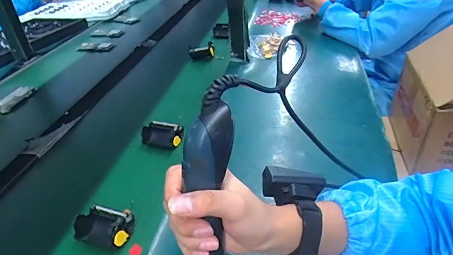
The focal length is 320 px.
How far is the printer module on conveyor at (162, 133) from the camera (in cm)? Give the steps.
Edges: (141, 131), (182, 138)
Actual size ≈ 8.1 cm
Size in pixels = √((182 − 141)² + (138 − 131)²) = 42 px
Depth = focal length × actual size ÷ size in pixels = 320 × 8.1 ÷ 42 = 61.7 cm
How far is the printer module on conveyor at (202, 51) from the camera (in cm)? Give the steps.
Edges: (189, 55), (215, 48)
Actual size ≈ 8.2 cm
Size in pixels = √((215 − 189)² + (55 − 48)²) = 27 px
Depth = focal length × actual size ÷ size in pixels = 320 × 8.2 ÷ 27 = 97.2 cm
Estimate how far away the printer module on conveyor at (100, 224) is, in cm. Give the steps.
Edges: (73, 227), (135, 227)
Actual size ≈ 8.7 cm
Size in pixels = 135 − 73 = 62 px
Depth = focal length × actual size ÷ size in pixels = 320 × 8.7 ÷ 62 = 44.9 cm
